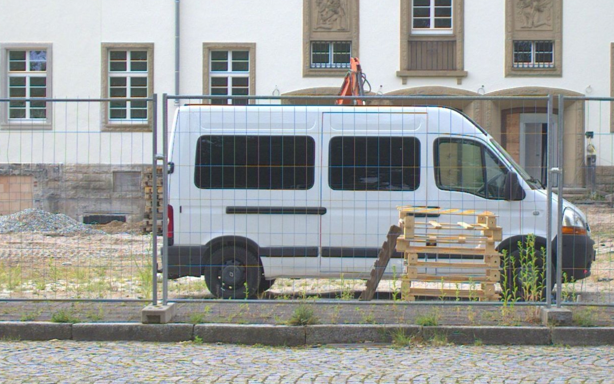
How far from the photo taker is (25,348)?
1398 cm

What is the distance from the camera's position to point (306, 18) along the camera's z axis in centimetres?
4927

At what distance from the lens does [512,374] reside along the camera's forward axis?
12.2 metres

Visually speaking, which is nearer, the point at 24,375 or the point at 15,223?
the point at 24,375

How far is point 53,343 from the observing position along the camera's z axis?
15.0m

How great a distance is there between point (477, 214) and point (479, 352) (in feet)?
12.6

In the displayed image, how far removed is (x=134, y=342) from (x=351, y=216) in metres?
6.21

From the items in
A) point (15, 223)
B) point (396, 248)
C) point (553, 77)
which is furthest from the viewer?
point (553, 77)

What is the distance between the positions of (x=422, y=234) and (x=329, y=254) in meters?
3.45

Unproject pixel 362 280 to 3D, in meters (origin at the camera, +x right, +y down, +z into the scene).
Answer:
(0.68, 1.07, 20.76)

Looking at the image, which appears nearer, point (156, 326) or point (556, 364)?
point (556, 364)

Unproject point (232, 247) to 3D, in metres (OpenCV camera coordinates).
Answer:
(-0.92, 0.67, 21.09)

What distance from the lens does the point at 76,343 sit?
14820 mm

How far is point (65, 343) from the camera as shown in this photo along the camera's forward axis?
14.8 metres

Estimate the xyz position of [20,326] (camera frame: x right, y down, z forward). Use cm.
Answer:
(-252, 117, 1505)

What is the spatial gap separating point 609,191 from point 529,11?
5739 millimetres

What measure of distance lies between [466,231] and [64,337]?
4.52 m

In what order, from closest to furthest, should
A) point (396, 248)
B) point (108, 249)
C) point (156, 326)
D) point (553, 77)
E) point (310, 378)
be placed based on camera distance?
point (310, 378) < point (156, 326) < point (396, 248) < point (108, 249) < point (553, 77)

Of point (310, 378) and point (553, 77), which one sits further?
point (553, 77)

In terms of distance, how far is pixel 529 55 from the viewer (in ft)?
160

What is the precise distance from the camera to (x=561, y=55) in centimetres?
4879

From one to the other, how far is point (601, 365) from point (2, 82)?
39.1 meters

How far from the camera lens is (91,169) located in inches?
1966
